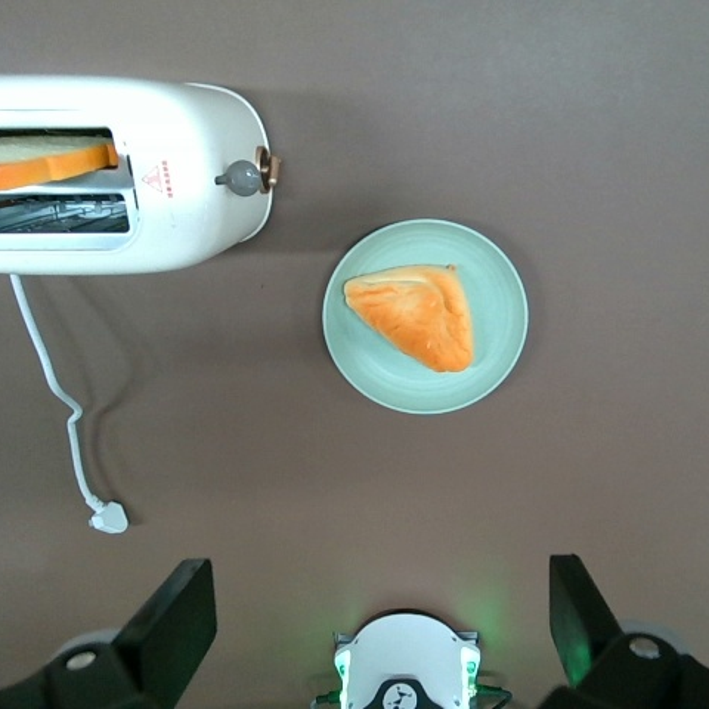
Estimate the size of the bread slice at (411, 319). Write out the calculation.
Actual size ≈ 10.4 cm
Opposite edges: (363, 321), (471, 317)
Apparent size = √((471 − 363)² + (321 − 317)²) = 108 px
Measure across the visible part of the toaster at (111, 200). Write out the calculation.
Actual size ≈ 12.7 cm
Opposite edges: (111, 79), (111, 273)
Apparent size = 273 − 79 = 194 px
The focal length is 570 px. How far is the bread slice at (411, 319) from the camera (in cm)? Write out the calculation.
Distance = focal length × actual size / apparent size = 570 × 10.4 / 108 = 54.9 cm
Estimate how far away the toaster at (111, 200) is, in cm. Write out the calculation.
Distance = focal length × actual size / apparent size = 570 × 12.7 / 194 = 37.3 cm
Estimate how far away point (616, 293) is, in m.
0.564
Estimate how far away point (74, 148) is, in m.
0.363
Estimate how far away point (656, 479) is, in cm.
64.5
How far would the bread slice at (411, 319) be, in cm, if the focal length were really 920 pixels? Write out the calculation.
Distance = focal length × actual size / apparent size = 920 × 10.4 / 108 = 88.6 cm
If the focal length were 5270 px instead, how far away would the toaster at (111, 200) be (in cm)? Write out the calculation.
Distance = focal length × actual size / apparent size = 5270 × 12.7 / 194 = 345.0 cm
